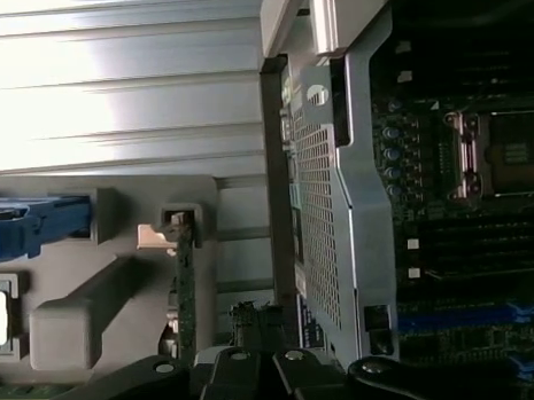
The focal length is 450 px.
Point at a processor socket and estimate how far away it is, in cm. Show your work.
Location: (517, 151)
Opposite edges: (510, 111), (515, 194)
Apparent span = sqrt((515 - 510)^2 + (194 - 111)^2) = 83 px
Actual span ≈ 6.0 cm
Distance from the camera = focal length * actual span / apparent span = 450 * 6.0 / 83 = 32.5 cm
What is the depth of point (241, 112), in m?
0.340
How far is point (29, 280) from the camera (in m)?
0.338
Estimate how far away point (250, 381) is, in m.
0.096
